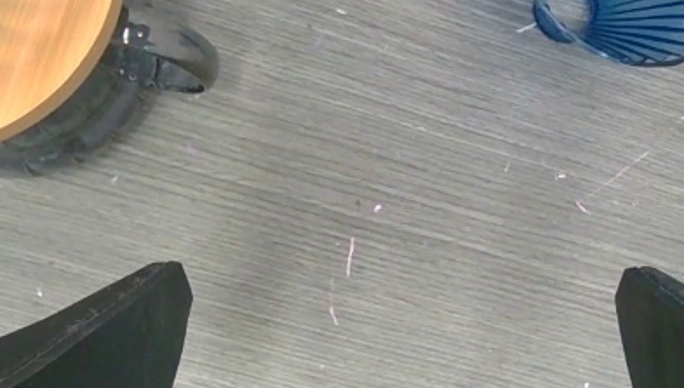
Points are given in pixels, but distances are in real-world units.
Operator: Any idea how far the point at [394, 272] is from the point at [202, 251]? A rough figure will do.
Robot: 8 centimetres.
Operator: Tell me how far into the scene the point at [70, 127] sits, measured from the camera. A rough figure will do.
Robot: 29 centimetres.
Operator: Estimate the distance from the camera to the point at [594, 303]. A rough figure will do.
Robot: 34 centimetres.
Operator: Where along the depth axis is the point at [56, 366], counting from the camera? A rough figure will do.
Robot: 10 centimetres.
